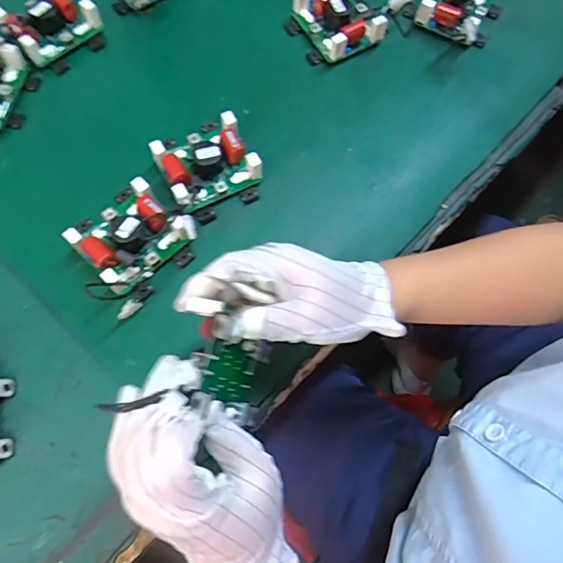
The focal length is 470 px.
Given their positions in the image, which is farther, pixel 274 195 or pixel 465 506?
pixel 274 195

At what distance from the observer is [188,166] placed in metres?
0.468

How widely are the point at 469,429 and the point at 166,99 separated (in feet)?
1.446

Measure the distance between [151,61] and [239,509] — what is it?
47.8 centimetres

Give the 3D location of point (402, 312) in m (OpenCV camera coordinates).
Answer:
(0.092, 0.024, 0.360)

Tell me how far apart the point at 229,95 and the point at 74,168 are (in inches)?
7.18

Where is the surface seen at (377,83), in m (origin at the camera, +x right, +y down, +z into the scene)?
(0.106, -0.218, 0.522)

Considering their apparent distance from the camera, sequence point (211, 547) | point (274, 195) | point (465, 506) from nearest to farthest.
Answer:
point (211, 547) < point (465, 506) < point (274, 195)

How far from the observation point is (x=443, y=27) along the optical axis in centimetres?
53.5

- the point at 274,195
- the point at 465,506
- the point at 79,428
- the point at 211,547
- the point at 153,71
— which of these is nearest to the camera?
the point at 211,547

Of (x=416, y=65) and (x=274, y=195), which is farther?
(x=416, y=65)

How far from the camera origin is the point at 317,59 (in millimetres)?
527

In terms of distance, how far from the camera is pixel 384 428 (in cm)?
50.6

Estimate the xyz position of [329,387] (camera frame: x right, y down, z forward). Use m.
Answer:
(0.053, 0.116, 0.517)

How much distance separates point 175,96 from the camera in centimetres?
52.3

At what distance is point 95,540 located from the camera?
367 millimetres

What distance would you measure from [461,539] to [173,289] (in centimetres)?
29.5

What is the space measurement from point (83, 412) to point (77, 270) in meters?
0.132

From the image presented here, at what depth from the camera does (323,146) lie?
504 millimetres

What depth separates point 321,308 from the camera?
1.000ft

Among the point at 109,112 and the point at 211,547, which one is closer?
the point at 211,547

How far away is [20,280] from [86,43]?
27.4 centimetres

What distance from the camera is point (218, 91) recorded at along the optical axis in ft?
1.717
